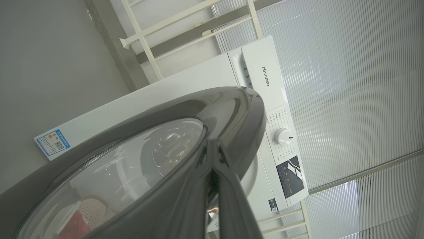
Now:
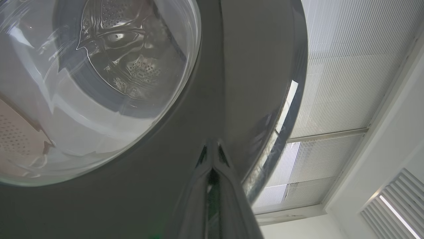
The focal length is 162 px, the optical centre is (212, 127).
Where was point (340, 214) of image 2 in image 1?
out of view
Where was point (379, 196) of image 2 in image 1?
out of view
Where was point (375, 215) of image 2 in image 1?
out of view
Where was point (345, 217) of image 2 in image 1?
out of view
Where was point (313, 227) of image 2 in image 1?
out of view
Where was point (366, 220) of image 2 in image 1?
out of view
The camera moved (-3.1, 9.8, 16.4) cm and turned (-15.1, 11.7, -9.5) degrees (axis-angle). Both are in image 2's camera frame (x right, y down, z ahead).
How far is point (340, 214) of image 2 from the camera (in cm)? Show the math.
Same point in image 1: out of view, so can't triangulate
Depth ≈ 235.7 cm
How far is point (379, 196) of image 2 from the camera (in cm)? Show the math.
Same point in image 1: out of view, so can't triangulate
Depth ≈ 182.6 cm
